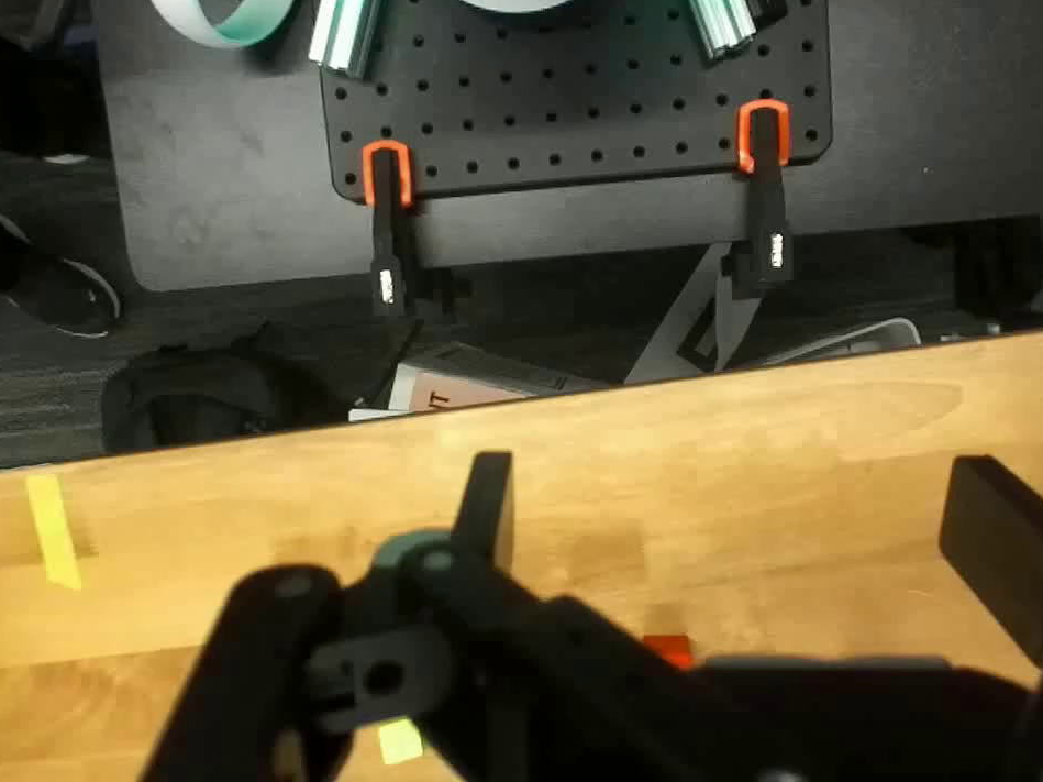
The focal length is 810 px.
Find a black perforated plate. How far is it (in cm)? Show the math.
Location: (546, 101)
Edges: (324, 99), (827, 67)
Size in pixels = sqrt((827 - 324)^2 + (99 - 67)^2) = 504 px
Physical size ≈ 31.5 cm
Depth = focal length * physical size / size in pixels = 810 * 31.5 / 504 = 50.6 cm
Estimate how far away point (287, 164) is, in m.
0.532
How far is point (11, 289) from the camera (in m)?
1.237
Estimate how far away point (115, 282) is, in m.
1.377
